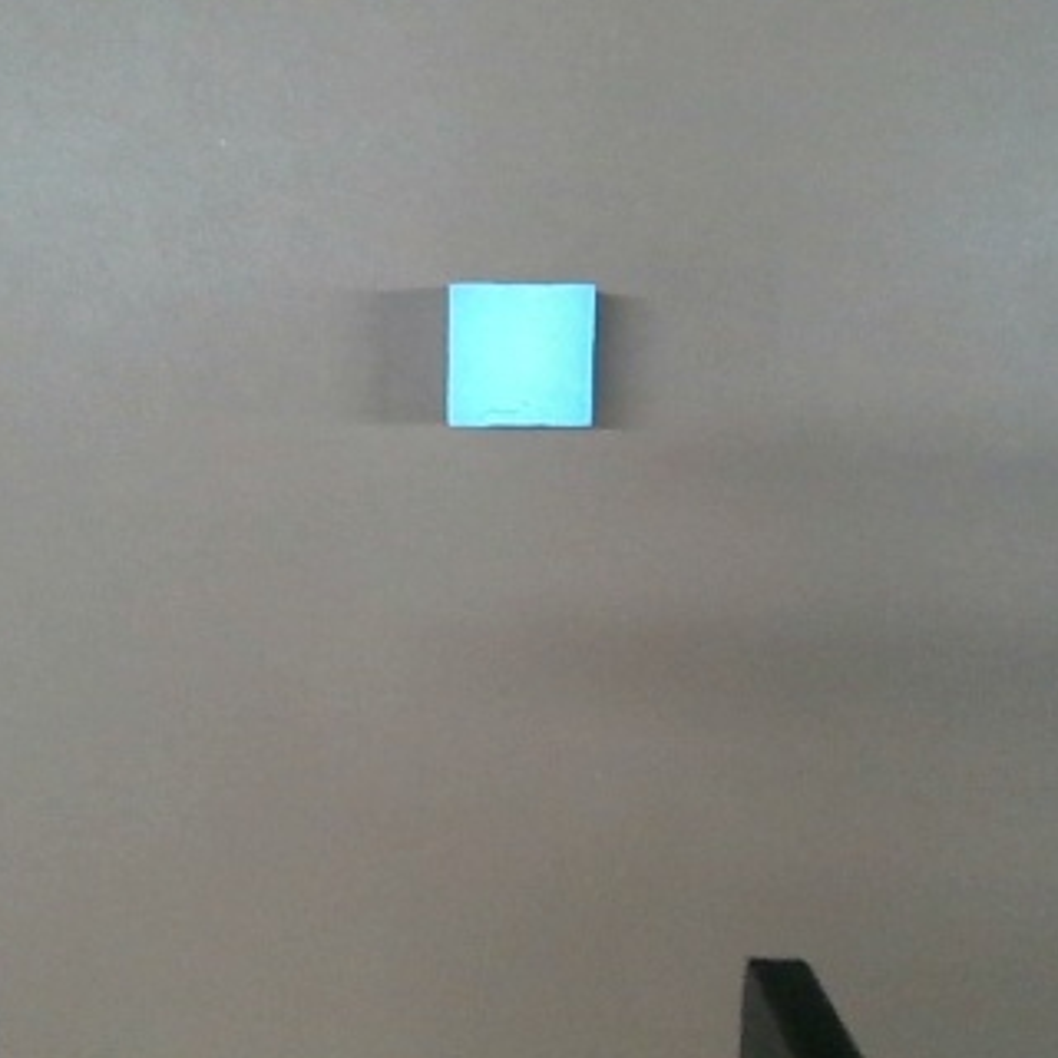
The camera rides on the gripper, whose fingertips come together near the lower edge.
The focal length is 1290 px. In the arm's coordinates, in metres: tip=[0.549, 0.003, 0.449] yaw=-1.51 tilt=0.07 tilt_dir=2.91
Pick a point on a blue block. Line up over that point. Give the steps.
Blue block: at (520, 335)
Where the gripper would land: (444, 533)
Error right in the picture ≈ 0.035 m
Error up in the picture ≈ 0.092 m
Picture right, in the arm's axes = (cos(yaw), sin(yaw)) = (cos(-1.51), sin(-1.51)) = (0.061, -0.998)
Picture up, in the arm's axes = (-sin(yaw), cos(yaw)) = (0.998, 0.061)
Move = error right · picture right + error up · picture up = 0.035 · (0.061, -0.998) + 0.092 · (0.998, 0.061) = (0.094, -0.029) m
Target = tip + move = (0.549, 0.003) + (0.094, -0.029) = (0.643, -0.026) m
Distance to move = √(0.094² + (-0.029)²) = 0.098 m
Lined up to begin with (within 0.02 m)? 0.098 ≥ 0.02, so no
